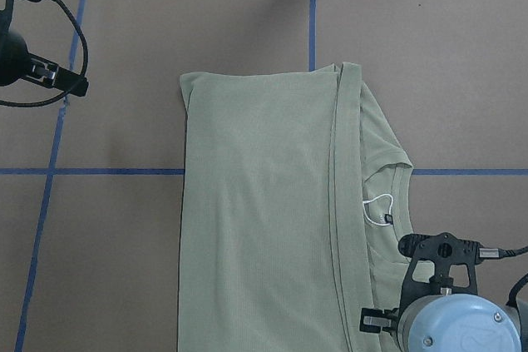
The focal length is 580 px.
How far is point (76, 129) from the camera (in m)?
0.92
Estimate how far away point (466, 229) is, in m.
0.86
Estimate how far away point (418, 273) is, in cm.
82.5
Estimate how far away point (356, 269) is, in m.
0.83
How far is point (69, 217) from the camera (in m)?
0.86
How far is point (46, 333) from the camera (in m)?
0.81
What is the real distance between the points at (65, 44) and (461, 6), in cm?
68.2
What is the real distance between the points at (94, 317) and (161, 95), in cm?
37.1
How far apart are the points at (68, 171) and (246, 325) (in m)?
0.38
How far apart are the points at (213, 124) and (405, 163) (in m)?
0.30
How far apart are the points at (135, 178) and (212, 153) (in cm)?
12.5
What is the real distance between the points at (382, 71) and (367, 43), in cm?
5.9
